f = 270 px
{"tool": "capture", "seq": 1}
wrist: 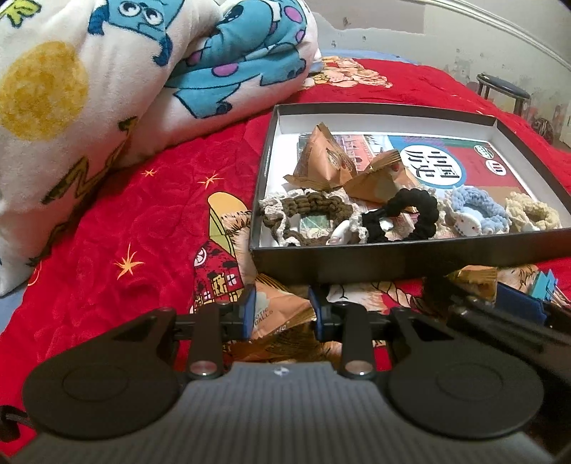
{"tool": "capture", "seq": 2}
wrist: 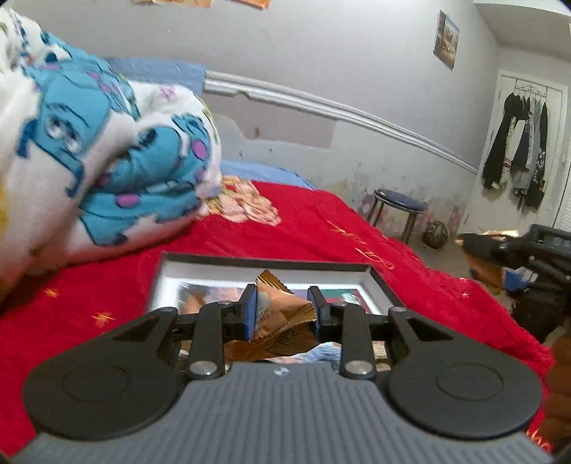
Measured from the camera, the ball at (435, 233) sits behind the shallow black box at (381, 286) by 167.5 centimetres.
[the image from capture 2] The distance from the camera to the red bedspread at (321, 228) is 60.9 centimetres.
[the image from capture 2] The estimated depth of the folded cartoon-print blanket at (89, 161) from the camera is 25.6 centimetres.
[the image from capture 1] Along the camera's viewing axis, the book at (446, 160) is 25.3 centimetres out.
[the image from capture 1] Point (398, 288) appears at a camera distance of 16.3 centimetres.
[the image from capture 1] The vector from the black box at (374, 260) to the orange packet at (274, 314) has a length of 6.8 centimetres.
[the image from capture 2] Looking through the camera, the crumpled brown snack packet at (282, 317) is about 12.3 centimetres away.
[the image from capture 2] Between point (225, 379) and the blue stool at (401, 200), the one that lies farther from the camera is the blue stool at (401, 200).
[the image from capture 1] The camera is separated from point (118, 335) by 7.0 centimetres.
